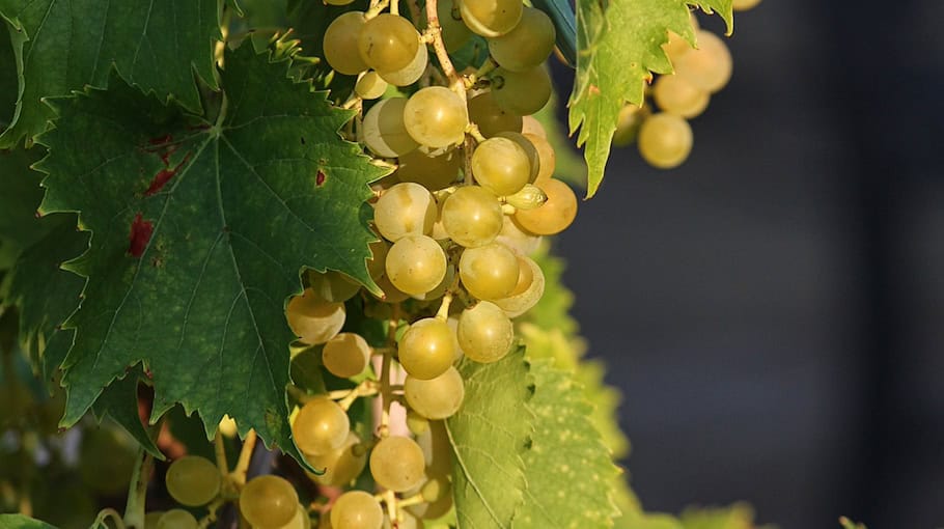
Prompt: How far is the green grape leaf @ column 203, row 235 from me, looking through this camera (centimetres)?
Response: 43 centimeters

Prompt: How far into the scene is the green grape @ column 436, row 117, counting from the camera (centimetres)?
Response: 42 centimeters

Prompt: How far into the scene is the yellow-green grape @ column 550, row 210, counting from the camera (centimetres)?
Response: 45 centimeters

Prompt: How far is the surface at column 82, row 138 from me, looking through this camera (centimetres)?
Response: 43 centimeters

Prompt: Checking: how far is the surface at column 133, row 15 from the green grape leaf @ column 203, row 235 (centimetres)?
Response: 6 centimeters

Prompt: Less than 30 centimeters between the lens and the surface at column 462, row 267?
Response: no

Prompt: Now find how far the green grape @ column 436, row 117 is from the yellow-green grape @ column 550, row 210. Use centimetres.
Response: 5 centimeters

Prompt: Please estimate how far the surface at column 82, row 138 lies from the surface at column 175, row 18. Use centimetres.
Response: 4 centimeters

